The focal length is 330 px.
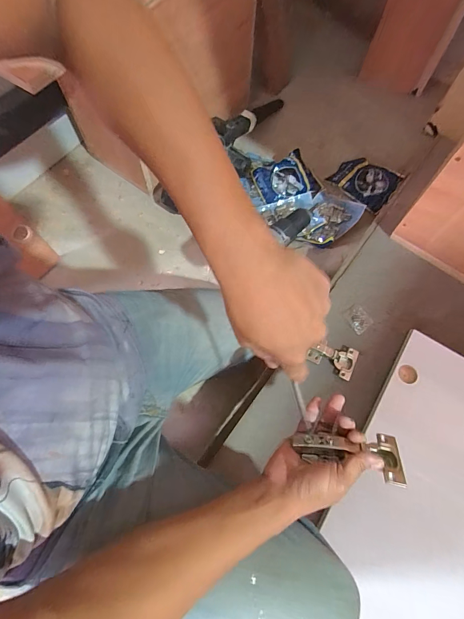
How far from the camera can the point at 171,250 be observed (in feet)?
2.744

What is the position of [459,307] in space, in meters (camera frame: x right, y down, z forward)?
(0.463, -0.004, 0.678)

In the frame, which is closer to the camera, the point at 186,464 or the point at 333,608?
the point at 333,608

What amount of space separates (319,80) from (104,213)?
830 millimetres

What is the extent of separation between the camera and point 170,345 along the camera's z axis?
1.593 ft

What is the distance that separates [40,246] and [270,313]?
723mm

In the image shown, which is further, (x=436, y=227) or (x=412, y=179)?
(x=412, y=179)

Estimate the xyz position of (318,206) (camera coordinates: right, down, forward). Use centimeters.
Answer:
(22.6, -27.1, 87.3)

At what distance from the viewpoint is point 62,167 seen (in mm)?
926

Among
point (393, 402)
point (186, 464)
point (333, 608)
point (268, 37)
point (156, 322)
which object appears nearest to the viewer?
point (333, 608)

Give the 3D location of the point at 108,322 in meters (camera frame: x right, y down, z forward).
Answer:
(-0.170, 0.019, 0.459)

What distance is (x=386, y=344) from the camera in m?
0.640

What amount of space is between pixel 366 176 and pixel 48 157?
85.8 cm

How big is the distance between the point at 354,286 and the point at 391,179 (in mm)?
390

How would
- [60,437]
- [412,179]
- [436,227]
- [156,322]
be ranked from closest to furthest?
[60,437] < [156,322] < [436,227] < [412,179]

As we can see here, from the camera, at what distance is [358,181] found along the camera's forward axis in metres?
0.896

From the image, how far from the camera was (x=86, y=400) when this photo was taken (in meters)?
0.323

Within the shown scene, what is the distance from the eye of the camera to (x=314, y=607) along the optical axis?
1.057 ft

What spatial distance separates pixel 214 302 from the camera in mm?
584

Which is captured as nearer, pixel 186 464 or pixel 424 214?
pixel 186 464

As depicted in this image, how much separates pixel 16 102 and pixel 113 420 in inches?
30.49

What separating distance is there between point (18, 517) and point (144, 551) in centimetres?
11.0

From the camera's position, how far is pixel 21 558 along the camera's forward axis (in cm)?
31.1
